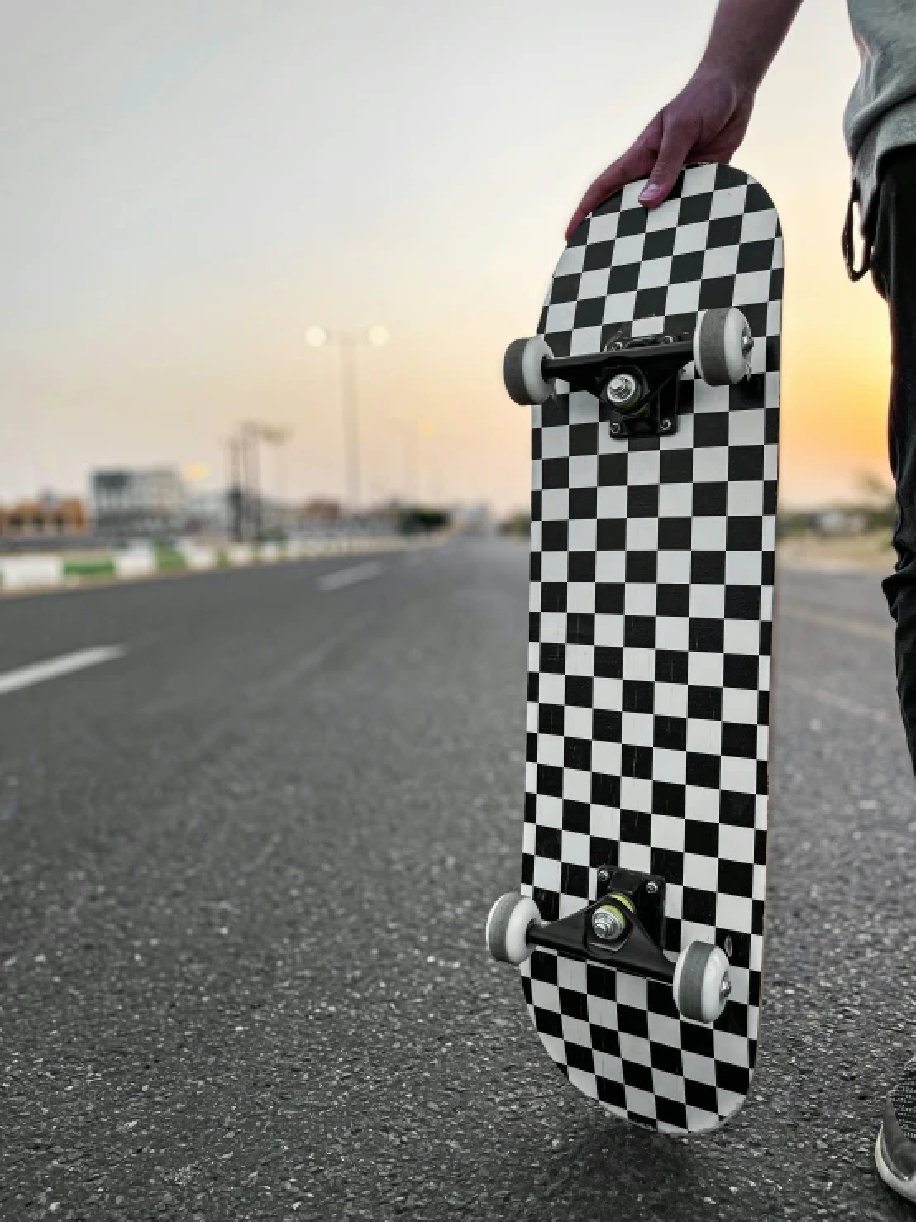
Compute the depth of the skateboard truck at pixel (x=635, y=369) in camera coordinates. [inches] Format: JSON
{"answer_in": 39.0}
From the camera, how far is the skateboard at pixel (x=652, y=647)? [inches] Format: JSON
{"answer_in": 40.4}
Tell me how far into the scene pixel (x=910, y=278) sits, measured from the camera. [inches] Format: JSON
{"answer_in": 38.3}
Taking 80 in as the threshold, is pixel (x=751, y=240) beyond it from the camera? Format: JSON
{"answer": false}
Tell me the distance from the camera to pixel (x=597, y=541). [inches] Format: JSON
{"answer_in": 41.5}
Estimate the camera's range to pixel (x=751, y=703). [inches] Format: JSON
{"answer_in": 38.6}
